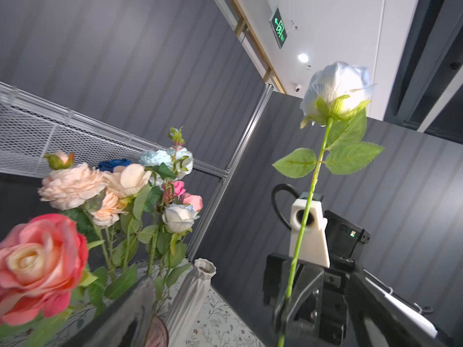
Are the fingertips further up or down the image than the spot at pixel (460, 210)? down
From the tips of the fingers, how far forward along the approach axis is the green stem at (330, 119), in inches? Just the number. 6.6
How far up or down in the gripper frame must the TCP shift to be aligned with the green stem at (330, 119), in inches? up 1.5
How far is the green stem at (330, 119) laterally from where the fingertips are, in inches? right 3.8
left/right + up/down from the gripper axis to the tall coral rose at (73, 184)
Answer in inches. left 9.2; down 1.6
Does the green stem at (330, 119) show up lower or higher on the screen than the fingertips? higher
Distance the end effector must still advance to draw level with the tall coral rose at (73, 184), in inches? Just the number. 6.6
